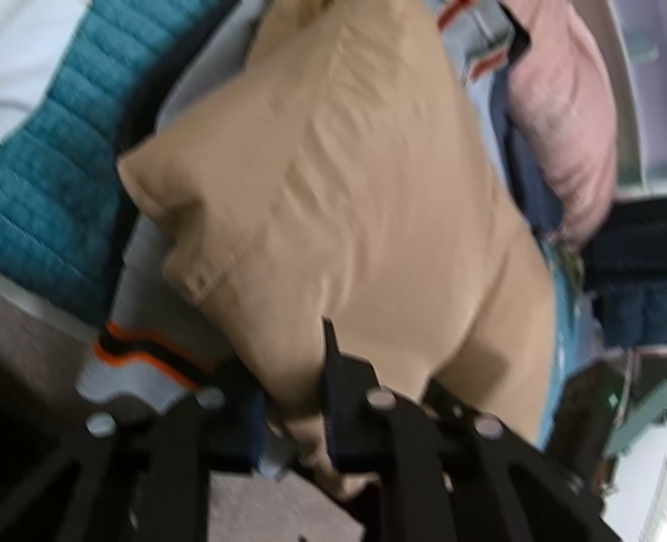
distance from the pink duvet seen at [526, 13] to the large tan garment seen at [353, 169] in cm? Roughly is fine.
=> About 52 centimeters.
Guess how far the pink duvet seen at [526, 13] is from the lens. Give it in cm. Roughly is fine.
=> It's 37 centimeters away.
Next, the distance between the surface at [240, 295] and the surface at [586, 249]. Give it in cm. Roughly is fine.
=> My estimate is 92 centimeters.
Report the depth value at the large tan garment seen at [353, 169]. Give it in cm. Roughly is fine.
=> 12 centimeters.
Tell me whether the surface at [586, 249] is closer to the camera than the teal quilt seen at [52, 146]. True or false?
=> false
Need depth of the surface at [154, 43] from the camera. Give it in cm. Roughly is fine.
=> I'd say 13 centimeters.
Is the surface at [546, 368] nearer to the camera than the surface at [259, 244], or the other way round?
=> The surface at [259, 244] is closest.
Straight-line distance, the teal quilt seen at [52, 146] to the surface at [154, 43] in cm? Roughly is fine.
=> The distance is about 8 centimeters.
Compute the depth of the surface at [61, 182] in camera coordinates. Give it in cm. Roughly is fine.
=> Estimated at 11 centimeters.
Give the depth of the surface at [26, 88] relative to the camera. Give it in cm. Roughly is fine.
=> Its depth is about 9 centimeters.
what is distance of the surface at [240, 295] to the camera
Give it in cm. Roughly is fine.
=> The surface at [240, 295] sits about 10 centimeters away.
